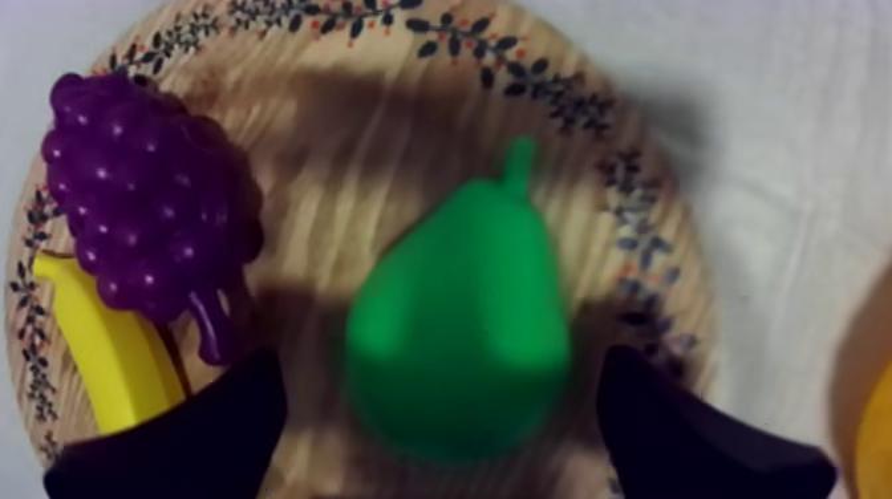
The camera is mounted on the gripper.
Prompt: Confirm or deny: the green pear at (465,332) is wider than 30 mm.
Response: Yes.

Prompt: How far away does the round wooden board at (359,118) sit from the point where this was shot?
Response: 17.3 cm.

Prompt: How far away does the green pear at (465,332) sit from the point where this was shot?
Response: 12.1 cm.

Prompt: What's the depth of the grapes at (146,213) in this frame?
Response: 13.2 cm.

